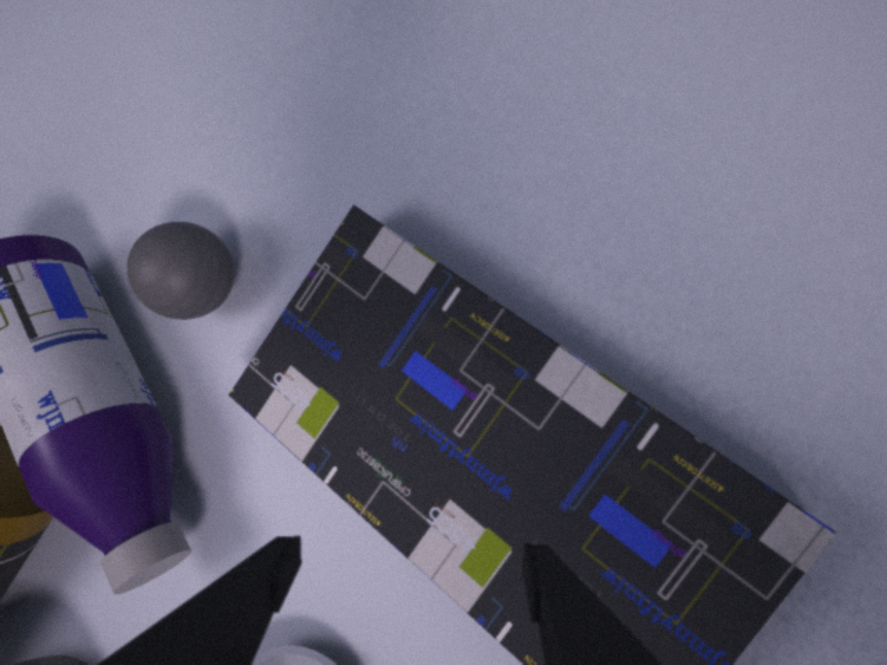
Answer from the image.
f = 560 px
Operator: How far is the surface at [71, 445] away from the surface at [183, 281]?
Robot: 7.5 cm
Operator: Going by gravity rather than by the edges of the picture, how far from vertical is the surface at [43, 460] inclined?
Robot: 86°
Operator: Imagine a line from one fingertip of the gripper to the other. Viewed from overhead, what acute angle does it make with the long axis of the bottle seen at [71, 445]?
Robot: 53°
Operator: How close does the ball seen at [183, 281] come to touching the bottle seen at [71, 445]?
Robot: 2.4 cm
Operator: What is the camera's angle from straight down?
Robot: 19°
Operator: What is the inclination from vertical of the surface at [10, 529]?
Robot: 7°
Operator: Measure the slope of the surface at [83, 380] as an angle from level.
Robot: 56°
